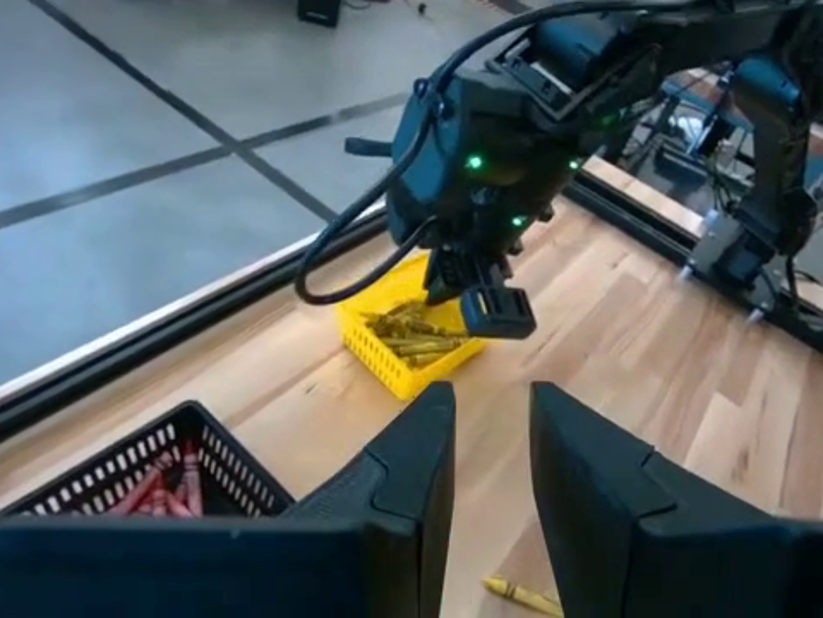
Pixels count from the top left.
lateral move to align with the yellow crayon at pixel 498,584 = 1 in right
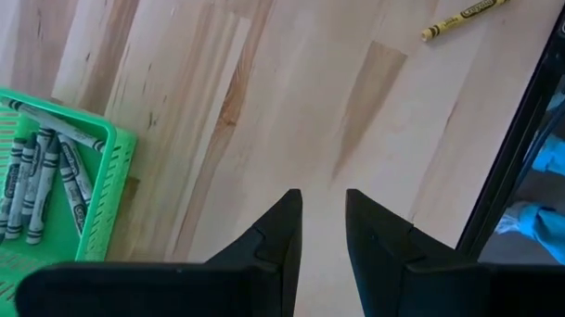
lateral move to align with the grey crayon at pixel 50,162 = 8 in left
